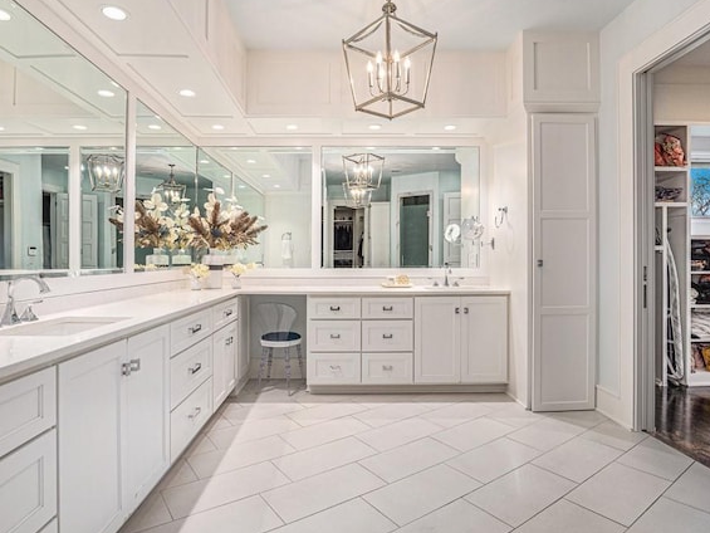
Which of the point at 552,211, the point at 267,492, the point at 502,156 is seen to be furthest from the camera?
the point at 502,156

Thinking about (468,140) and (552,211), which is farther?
(468,140)

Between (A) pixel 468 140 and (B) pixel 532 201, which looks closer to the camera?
(B) pixel 532 201

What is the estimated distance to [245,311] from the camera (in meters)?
3.95

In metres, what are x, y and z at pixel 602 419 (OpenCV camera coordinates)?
(1.71, 1.05, 2.95)

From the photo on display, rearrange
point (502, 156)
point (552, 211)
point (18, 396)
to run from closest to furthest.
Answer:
point (18, 396)
point (552, 211)
point (502, 156)

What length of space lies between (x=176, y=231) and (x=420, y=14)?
2.37 meters

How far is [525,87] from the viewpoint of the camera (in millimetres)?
3063

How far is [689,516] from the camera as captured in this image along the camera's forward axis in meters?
1.82

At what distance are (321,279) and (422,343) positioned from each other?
116 cm

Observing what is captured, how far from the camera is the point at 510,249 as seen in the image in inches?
136

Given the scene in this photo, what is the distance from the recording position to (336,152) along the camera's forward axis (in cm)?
414

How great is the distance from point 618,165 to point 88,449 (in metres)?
3.22

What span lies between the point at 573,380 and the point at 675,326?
4.26ft

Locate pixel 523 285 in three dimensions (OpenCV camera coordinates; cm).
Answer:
(125, 14, 319)

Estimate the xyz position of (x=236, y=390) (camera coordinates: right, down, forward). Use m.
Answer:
(-0.96, 1.01, 3.61)

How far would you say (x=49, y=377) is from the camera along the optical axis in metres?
1.28

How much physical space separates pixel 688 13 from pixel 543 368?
7.58 ft

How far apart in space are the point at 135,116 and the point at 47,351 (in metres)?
2.04

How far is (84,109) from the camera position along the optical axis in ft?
7.58

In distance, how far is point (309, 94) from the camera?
3.42m

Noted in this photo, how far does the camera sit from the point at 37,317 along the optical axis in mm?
1898

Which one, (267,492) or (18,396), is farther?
(267,492)
